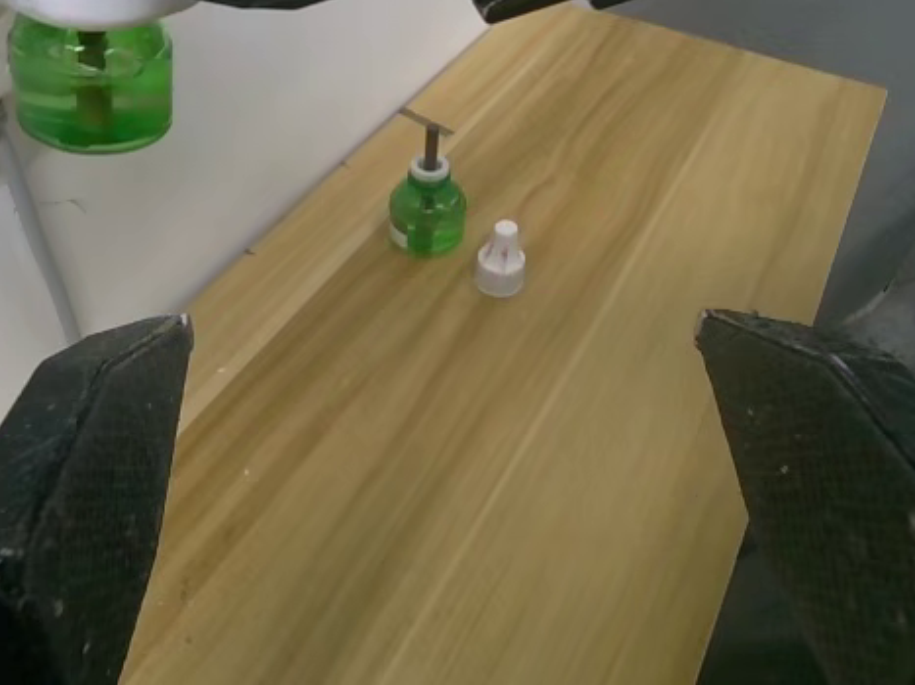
### If the bottle at (x=91, y=87) and the small white cap at (x=498, y=263) swapped places, would the bottle at (x=91, y=87) look bigger to the camera afterward?
No

### Suppose the image is rotated so its right edge becomes the top edge. Would the small white cap at (x=498, y=263) be below or above the bottle at (x=91, y=87)?
Above

### If this photo were printed on thin paper and held up to a light, would the small white cap at (x=498, y=263) look to the left or right of the bottle at (x=91, y=87) when seen from the back?
Left

### After rotating the image 180 degrees, would the small white cap at (x=498, y=263) be shown lower than the bottle at (x=91, y=87)?
No

